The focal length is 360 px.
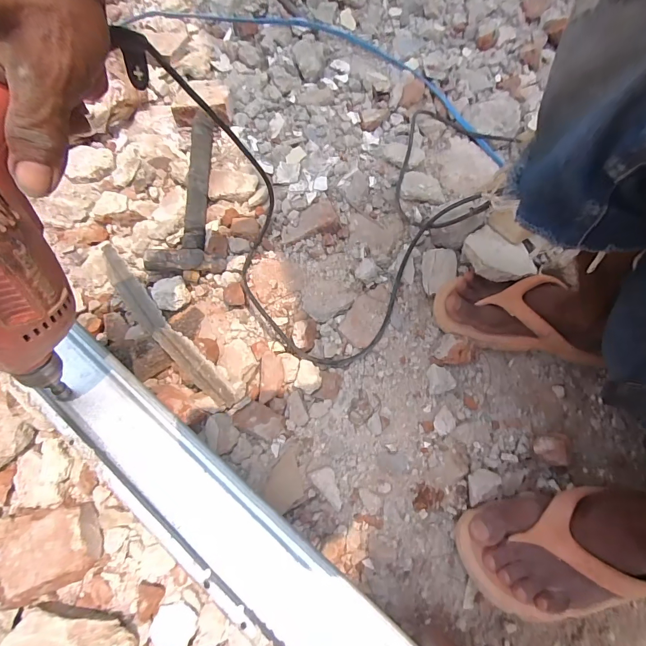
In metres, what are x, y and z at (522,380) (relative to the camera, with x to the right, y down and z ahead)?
(0.272, 0.079, 0.493)

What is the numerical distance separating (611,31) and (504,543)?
0.430m

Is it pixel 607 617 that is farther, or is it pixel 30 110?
pixel 607 617

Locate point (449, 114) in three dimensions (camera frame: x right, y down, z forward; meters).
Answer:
(0.244, -0.402, 0.694)

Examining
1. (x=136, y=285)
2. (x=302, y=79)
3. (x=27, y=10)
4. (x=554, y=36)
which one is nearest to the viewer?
(x=27, y=10)

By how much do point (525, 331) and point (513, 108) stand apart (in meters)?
0.427

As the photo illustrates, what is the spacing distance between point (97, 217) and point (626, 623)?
0.839 metres

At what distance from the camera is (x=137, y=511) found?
0.949 ft

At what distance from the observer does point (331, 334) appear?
513 millimetres

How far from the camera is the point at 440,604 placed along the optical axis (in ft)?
1.276

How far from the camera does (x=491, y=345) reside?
49.6 cm

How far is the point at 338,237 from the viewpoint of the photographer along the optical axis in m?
0.566

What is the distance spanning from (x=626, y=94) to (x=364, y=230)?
1.294ft

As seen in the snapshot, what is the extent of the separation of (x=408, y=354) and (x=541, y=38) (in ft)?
2.583

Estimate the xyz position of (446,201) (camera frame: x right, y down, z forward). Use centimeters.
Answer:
(20.3, -19.8, 59.1)

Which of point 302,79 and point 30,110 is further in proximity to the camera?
point 302,79

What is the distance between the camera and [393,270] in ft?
1.719

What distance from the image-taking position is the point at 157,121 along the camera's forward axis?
0.643 metres

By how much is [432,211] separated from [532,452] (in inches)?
14.81

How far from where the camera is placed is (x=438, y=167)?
0.624 meters

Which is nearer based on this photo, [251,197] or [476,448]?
[476,448]

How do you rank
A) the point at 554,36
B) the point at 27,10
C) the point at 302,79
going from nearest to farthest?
the point at 27,10
the point at 302,79
the point at 554,36

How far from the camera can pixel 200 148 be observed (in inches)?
22.71
